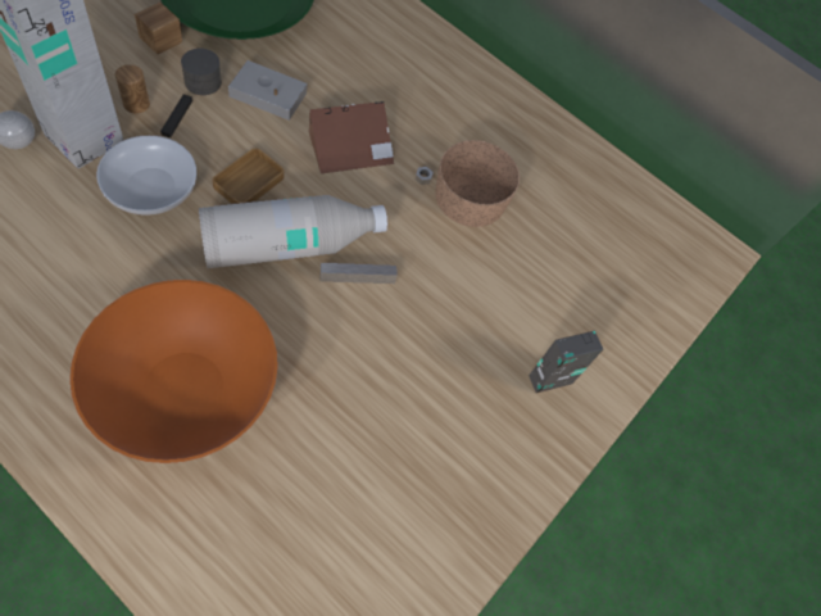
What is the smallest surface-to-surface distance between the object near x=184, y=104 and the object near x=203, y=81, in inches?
0.5 in.

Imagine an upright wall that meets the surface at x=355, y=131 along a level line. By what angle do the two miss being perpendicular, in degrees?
32°.

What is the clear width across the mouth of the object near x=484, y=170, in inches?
3.7 in.

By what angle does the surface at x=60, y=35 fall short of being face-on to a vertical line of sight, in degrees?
90°.

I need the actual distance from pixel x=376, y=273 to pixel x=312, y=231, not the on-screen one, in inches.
3.4 in.

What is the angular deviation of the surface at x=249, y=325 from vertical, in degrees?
27°.

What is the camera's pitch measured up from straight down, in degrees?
30°.

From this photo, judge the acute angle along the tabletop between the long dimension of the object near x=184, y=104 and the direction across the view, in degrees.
74°.

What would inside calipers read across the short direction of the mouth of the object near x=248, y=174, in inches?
1.8 in.

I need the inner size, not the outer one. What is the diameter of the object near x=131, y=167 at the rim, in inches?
4.1 in.

